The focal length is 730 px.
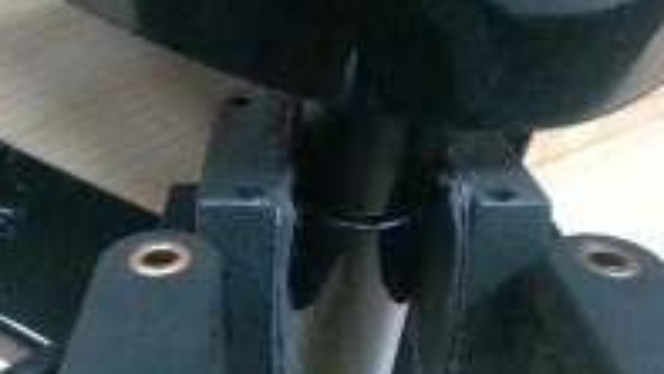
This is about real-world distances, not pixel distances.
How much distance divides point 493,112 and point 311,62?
0.017 meters

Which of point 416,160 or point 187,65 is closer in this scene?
point 416,160

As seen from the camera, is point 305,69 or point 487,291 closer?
point 305,69

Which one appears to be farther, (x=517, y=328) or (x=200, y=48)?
(x=517, y=328)

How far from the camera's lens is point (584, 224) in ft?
0.600

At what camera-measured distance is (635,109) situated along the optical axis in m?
0.214

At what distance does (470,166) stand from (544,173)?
0.375 ft

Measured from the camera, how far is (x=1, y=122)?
18.9cm

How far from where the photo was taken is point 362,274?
3.48 inches

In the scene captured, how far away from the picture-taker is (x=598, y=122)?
0.208 metres

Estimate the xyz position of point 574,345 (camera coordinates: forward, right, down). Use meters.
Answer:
(0.070, 0.022, 0.014)

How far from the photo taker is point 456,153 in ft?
0.289

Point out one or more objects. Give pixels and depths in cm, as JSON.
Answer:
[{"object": "black post", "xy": [352, 308], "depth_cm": 9.1}]

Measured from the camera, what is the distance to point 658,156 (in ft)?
0.660

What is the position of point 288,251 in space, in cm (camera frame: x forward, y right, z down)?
(8.2, -0.5, 0.7)

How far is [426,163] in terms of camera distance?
84 mm
